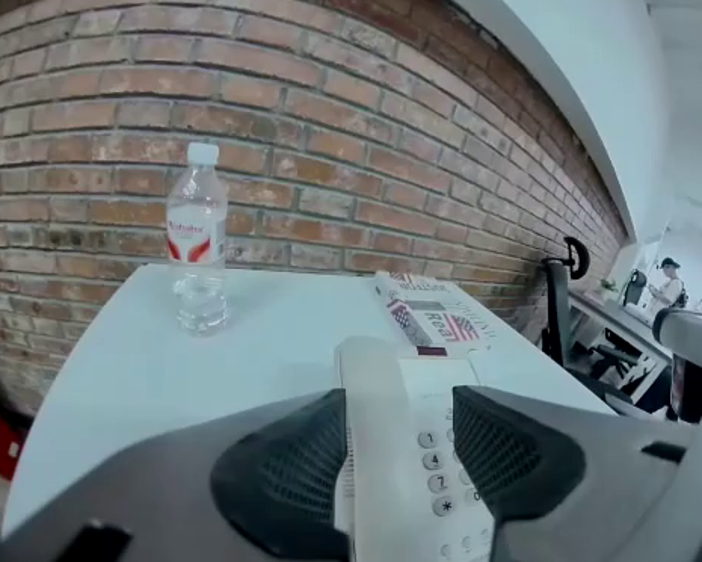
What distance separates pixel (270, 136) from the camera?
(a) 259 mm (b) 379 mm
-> b
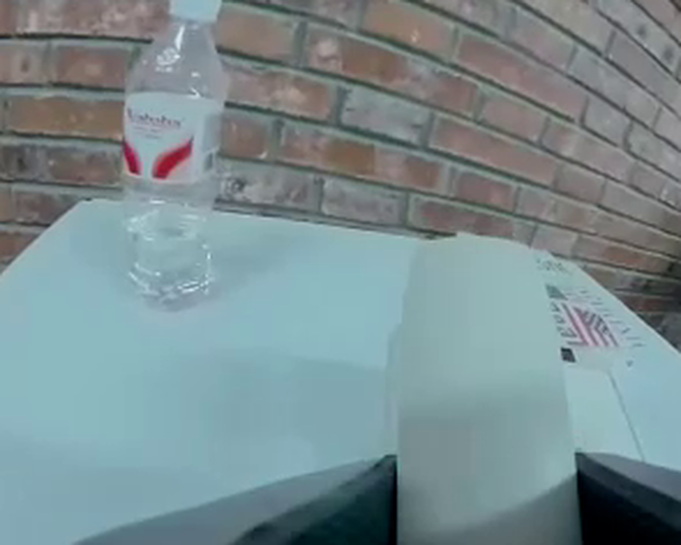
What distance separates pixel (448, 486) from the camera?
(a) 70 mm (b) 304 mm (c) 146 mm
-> a
